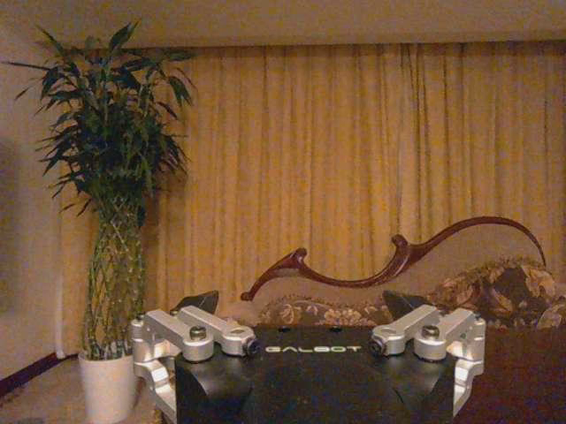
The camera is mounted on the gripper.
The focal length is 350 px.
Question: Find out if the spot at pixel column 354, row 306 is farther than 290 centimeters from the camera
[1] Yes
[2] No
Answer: [2] No

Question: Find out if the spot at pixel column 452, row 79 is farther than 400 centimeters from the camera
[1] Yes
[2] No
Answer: [2] No

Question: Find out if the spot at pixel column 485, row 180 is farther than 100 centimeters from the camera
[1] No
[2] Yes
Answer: [2] Yes

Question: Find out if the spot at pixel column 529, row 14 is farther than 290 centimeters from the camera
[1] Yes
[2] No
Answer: [2] No

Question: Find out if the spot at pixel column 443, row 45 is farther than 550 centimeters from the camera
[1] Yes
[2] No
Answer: [2] No

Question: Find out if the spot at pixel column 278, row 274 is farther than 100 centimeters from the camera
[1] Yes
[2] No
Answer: [1] Yes

